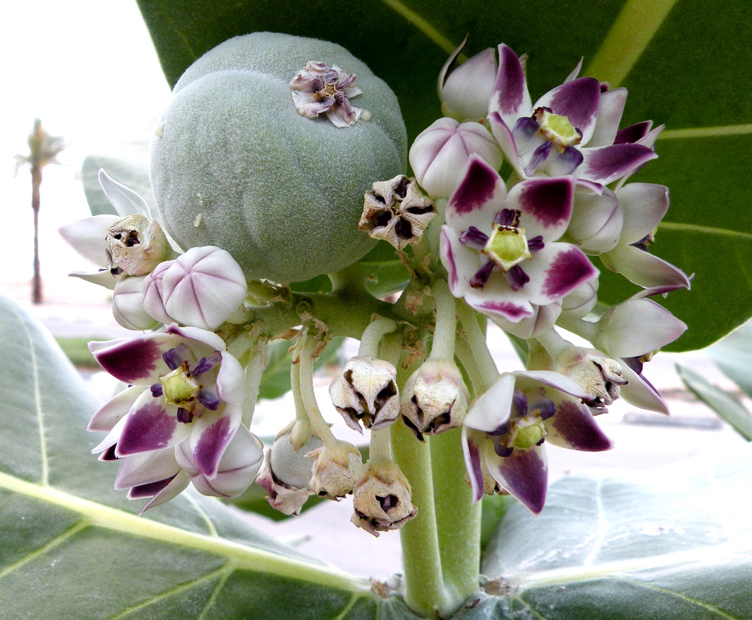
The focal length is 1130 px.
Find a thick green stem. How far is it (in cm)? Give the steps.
Position in the image: (420, 527)
Edge pixels: (405, 425), (429, 616)
Span in pixels = √((429 - 405)² + (616 - 425)²) = 193 px
Actual span ≈ 5.4 cm
Depth = focal length × actual span / span in pixels = 1130 × 5.4 / 193 = 31.6 cm
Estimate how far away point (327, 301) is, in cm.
28.5
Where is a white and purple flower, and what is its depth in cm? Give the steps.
Position in the image: (561, 126)
Edge pixels: (491, 95), (645, 162)
Span in pixels = √((645 - 491)² + (162 - 95)²) = 168 px
Actual span ≈ 3.8 cm
Depth = focal length × actual span / span in pixels = 1130 × 3.8 / 168 = 25.6 cm
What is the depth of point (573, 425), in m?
0.254
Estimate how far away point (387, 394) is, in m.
0.246
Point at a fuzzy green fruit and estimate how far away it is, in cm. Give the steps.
Position in the image: (272, 159)
Edge pixels: (168, 106), (362, 204)
Span in pixels = √((362 - 168)² + (204 - 106)²) = 217 px
Actual span ≈ 4.9 cm
Depth = focal length × actual span / span in pixels = 1130 × 4.9 / 217 = 25.5 cm
